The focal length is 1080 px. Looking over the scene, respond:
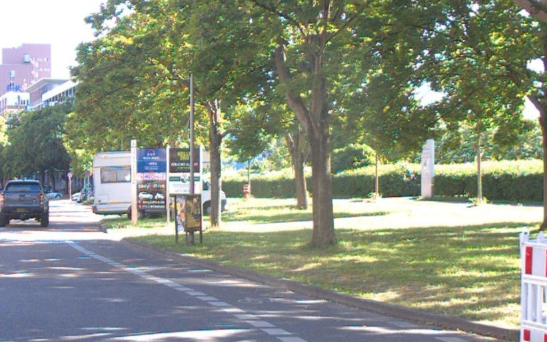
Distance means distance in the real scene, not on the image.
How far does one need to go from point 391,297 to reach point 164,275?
18.4ft

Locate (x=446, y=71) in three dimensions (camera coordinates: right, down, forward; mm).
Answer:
(5323, -2938, 34189)

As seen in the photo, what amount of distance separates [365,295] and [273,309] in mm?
1637

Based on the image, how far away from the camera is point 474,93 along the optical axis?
35.5 metres

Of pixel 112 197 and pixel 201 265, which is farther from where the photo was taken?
pixel 112 197

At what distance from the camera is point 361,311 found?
1416cm

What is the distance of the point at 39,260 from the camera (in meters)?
23.4

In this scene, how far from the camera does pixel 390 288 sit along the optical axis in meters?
16.3

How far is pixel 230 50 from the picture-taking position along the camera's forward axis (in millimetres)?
23843

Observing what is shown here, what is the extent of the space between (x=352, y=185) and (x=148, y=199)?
2914 cm

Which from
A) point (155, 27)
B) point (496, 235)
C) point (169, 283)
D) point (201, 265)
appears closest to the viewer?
point (169, 283)

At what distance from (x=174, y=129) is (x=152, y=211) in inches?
196

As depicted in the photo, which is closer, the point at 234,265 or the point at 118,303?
the point at 118,303

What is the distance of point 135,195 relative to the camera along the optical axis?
41.5 meters

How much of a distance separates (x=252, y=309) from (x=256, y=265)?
6.69 meters

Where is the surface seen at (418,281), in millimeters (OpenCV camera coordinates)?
(2213, 1632, 16943)

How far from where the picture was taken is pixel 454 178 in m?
57.8

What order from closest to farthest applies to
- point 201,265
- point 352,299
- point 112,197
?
point 352,299 < point 201,265 < point 112,197

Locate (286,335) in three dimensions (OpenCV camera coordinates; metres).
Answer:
(0.13, 1.67, 11.52)

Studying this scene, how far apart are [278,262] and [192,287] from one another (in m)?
4.73

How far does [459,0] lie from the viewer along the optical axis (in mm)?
32854

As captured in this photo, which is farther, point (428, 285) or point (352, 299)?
point (428, 285)

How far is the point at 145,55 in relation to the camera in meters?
33.3
